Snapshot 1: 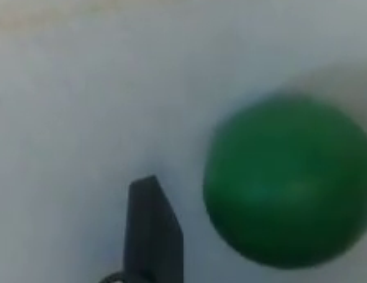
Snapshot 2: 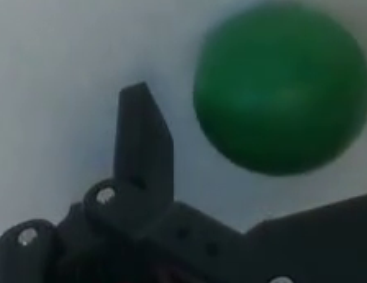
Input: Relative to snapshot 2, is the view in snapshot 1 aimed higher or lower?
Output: higher
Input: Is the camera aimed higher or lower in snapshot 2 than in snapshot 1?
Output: lower
